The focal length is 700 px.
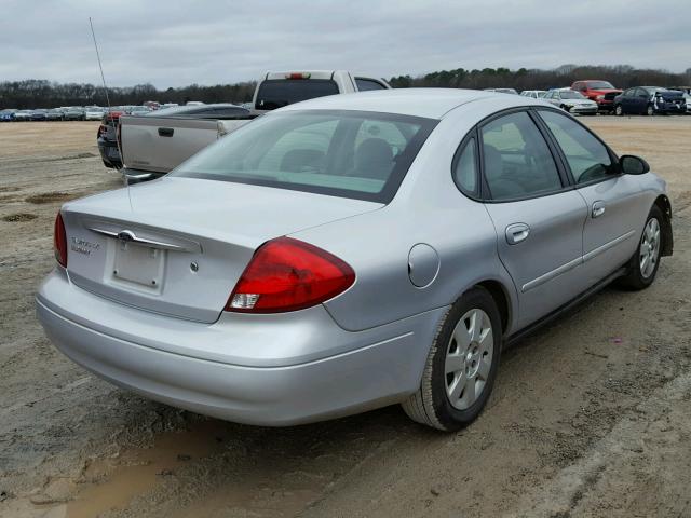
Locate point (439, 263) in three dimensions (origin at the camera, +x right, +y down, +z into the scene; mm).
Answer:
(395, 20, 2924)

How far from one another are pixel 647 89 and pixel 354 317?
37.6m

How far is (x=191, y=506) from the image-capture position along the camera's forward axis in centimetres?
273

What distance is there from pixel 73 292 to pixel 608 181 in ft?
10.9

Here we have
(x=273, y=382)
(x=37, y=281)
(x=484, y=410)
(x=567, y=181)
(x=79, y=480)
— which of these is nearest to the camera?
(x=273, y=382)

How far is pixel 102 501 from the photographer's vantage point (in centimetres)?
277

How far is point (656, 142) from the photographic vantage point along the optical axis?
18578mm

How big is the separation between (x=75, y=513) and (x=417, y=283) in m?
1.61

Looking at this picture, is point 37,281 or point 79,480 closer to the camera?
point 79,480

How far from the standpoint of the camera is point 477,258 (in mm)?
3148

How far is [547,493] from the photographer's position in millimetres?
2771

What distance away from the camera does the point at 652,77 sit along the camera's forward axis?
7431cm

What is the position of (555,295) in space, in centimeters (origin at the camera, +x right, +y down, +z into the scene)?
(118, 20, 392)

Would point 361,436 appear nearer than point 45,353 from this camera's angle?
Yes

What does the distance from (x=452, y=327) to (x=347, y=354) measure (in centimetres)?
64

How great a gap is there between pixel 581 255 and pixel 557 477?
164cm

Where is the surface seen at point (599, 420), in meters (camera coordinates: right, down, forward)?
(1.22, 0.77, 3.35)

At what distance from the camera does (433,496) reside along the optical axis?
277cm

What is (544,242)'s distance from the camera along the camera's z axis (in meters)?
3.70

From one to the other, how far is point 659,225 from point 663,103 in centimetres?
3369

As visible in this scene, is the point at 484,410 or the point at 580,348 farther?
the point at 580,348

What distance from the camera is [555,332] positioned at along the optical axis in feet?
15.0

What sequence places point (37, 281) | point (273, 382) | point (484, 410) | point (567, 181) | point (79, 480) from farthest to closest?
point (37, 281), point (567, 181), point (484, 410), point (79, 480), point (273, 382)
